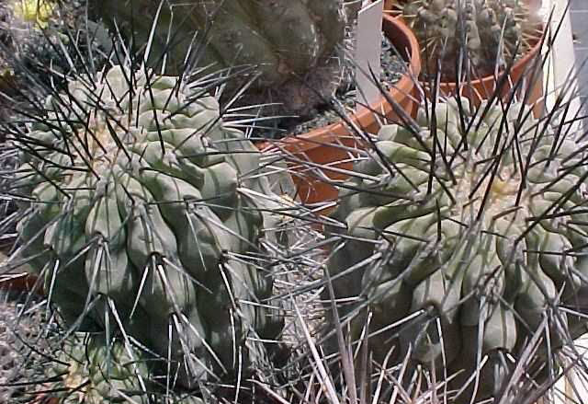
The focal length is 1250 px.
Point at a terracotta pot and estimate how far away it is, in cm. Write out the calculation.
Location: (341, 139)
Edge pixels: (297, 192), (416, 41)
Span in the image = √((416 - 297)² + (192 - 41)²) = 192 px
True span ≈ 12.0 cm
Distance = focal length · true span / span in the image = 1250 · 12.0 / 192 = 78.1 cm
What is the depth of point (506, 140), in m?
0.568
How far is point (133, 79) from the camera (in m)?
0.612
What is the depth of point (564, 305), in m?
0.554
